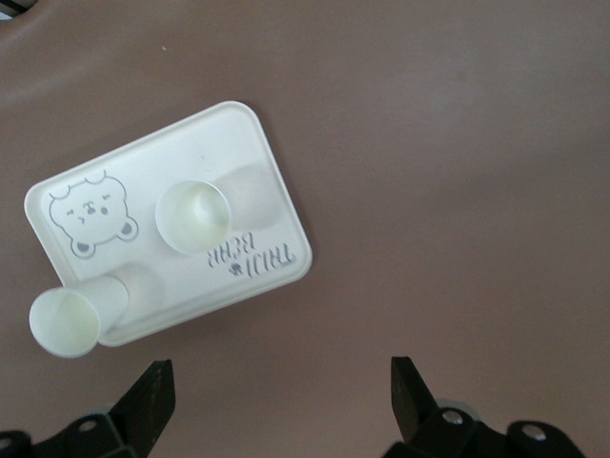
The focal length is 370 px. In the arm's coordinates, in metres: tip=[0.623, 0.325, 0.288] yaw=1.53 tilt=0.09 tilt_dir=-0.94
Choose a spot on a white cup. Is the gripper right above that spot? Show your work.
White cup: at (71, 315)
Going straight down, the gripper lands at: (312, 238)
Error right in the image: about -0.250 m
Error up in the image: about -0.062 m
Image right, in the arm's axes = (cos(yaw), sin(yaw)) = (cos(1.53), sin(1.53)) = (0.041, 0.999)
Image up, in the arm's axes = (-sin(yaw), cos(yaw)) = (-0.999, 0.041)
Move = error right * image right + error up * image up = -0.250 * (0.041, 0.999) + (-0.062) * (-0.999, 0.041) = (0.052, -0.252) m
Target = tip + move = (0.623, 0.325) + (0.052, -0.252) = (0.675, 0.073) m
Distance to move = sqrt(0.052^2 + (-0.252)^2) = 0.257 m
Lined up (within 0.02 m)? 0.257 >= 0.02, so no
